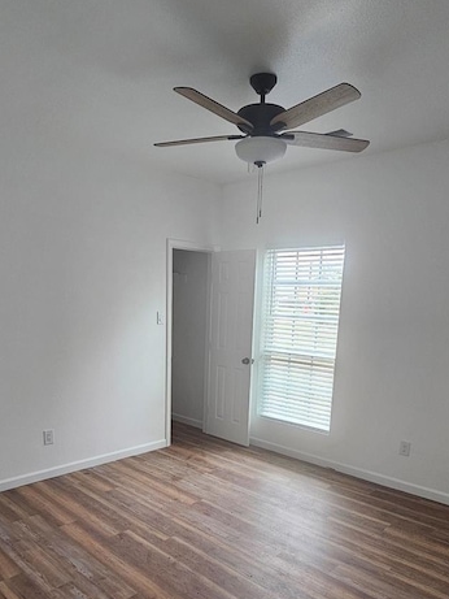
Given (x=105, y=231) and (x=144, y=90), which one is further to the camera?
(x=105, y=231)

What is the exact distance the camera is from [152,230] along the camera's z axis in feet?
14.6

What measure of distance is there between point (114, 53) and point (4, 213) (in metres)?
1.59

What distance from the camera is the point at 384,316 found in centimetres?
379

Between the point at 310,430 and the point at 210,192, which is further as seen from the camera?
the point at 210,192

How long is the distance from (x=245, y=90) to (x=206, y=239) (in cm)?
218

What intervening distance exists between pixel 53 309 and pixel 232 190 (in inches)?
91.2

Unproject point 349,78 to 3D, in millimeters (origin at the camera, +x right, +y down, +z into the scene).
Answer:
(677, -1141, 2705)

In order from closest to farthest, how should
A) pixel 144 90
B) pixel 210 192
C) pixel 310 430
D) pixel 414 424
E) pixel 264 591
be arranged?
pixel 264 591 < pixel 144 90 < pixel 414 424 < pixel 310 430 < pixel 210 192

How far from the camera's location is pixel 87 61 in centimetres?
259

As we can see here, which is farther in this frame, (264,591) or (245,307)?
(245,307)

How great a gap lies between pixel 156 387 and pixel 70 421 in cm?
98

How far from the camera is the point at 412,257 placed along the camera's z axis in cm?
369

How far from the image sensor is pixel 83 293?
12.9ft

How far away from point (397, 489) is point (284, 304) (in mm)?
2046

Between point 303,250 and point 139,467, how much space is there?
102 inches

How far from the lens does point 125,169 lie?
4.24m

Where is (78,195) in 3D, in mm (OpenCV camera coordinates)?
(-1218, -804, 3906)

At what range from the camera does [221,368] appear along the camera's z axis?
4.91m

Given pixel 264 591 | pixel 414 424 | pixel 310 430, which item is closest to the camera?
pixel 264 591

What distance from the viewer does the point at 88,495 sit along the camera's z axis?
129 inches

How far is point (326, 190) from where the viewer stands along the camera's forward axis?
166 inches

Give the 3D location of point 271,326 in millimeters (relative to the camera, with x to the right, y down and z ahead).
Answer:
(495, 333, 4653)
